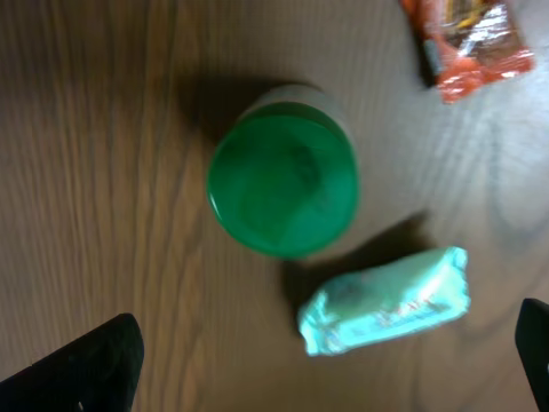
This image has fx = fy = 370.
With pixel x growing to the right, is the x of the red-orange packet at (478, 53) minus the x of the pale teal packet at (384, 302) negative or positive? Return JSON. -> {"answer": "positive"}
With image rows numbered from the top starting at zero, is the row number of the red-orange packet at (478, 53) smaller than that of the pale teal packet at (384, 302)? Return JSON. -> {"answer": "yes"}
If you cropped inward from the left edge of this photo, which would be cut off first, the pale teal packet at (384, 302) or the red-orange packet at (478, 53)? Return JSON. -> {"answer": "the pale teal packet"}
